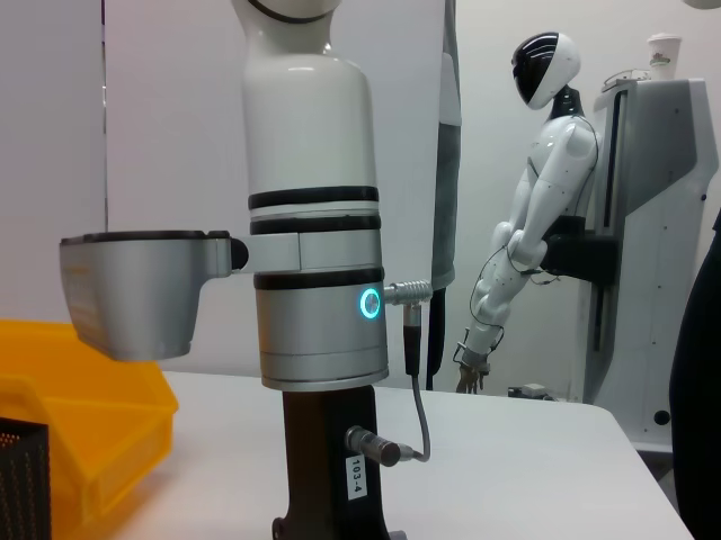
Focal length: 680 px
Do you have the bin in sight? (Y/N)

Y

